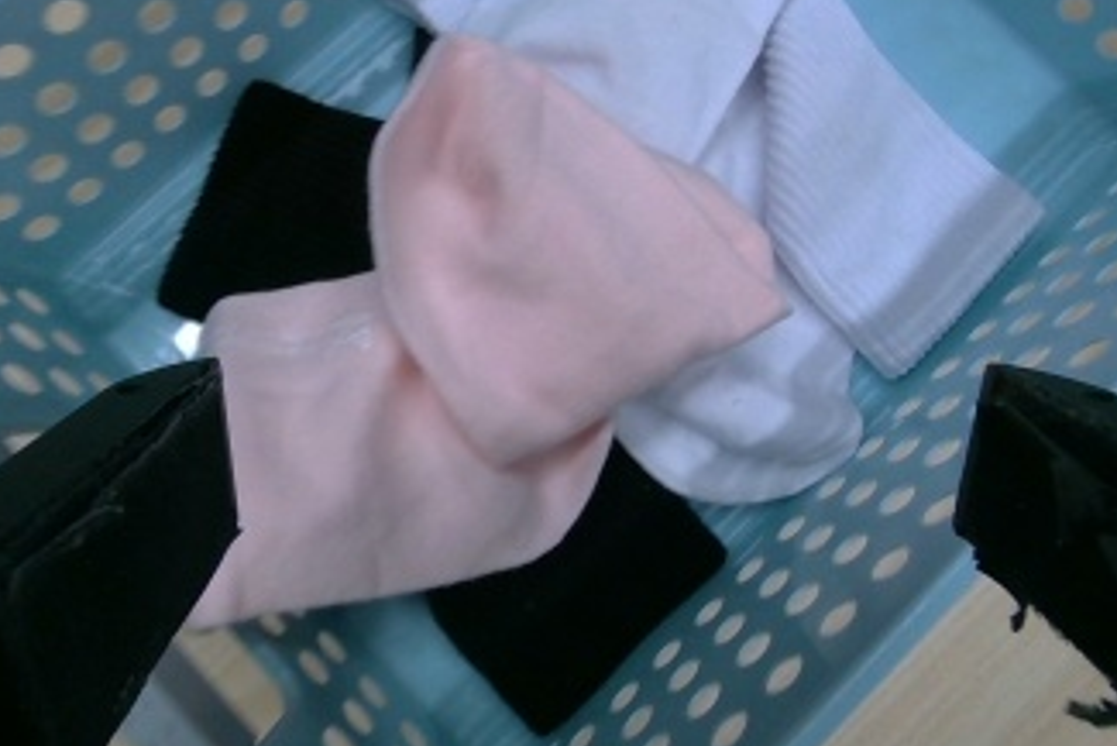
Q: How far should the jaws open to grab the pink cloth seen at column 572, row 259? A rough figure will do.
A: 7 centimeters.
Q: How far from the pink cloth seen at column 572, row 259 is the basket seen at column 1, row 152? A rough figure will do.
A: 13 centimeters.
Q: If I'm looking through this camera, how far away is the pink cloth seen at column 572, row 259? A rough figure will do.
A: 17 centimeters.
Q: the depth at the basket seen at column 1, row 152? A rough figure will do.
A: 17 centimeters.
